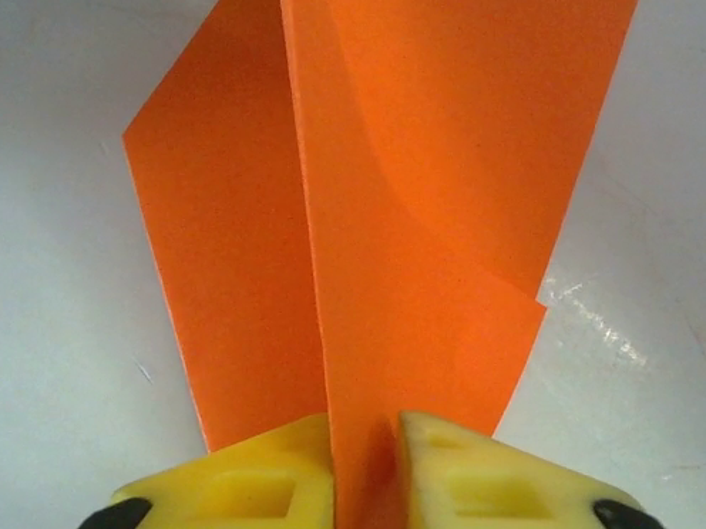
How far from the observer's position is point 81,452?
106 millimetres

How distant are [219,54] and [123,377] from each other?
7.7 centimetres

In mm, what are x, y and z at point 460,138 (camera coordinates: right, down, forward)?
(25, -29, 129)

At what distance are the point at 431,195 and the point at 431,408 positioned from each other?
0.151ft

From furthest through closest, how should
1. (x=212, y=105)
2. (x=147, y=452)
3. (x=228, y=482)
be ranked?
(x=212, y=105) → (x=147, y=452) → (x=228, y=482)

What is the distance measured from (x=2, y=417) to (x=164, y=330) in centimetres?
3.3

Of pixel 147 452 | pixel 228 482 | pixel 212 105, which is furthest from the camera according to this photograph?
pixel 212 105

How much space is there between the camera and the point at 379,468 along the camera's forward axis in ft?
0.279

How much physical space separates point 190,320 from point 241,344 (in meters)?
0.012

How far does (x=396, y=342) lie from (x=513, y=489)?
4.0 centimetres

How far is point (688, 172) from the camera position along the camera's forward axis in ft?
0.444

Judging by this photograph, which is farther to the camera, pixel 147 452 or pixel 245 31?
pixel 245 31

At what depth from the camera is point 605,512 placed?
0.062 m

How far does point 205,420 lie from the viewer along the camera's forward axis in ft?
0.357

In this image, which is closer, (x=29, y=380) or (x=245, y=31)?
(x=29, y=380)

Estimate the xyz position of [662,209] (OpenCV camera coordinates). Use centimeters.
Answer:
(7.4, -1.3, 13.2)

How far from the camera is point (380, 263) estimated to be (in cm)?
11.3

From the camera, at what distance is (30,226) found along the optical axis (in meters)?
0.117

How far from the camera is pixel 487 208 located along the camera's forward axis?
0.125 metres

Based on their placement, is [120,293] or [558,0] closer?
[120,293]

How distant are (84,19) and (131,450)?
10.0cm

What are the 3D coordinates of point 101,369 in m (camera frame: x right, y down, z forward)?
(-0.049, 0.020, 0.110)

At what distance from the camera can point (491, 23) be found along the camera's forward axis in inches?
5.48
